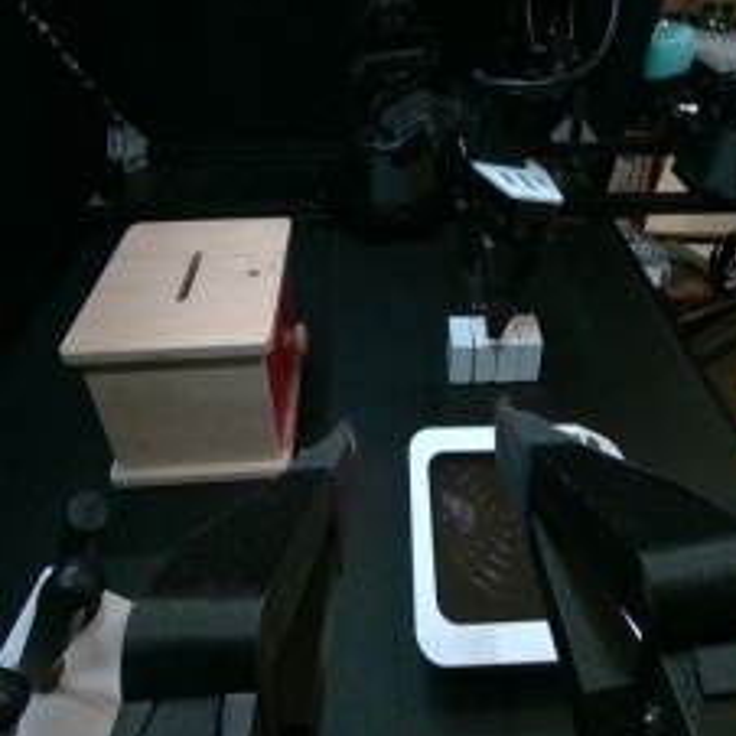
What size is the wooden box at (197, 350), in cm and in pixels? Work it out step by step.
Actual span ≈ 20.0 cm
Edges: (63, 356), (304, 347)
Span in the image = sqrt((304 - 63)^2 + (356 - 347)^2) = 241 px
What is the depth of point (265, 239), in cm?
46.2
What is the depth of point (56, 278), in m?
0.628
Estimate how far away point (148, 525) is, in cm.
40.9
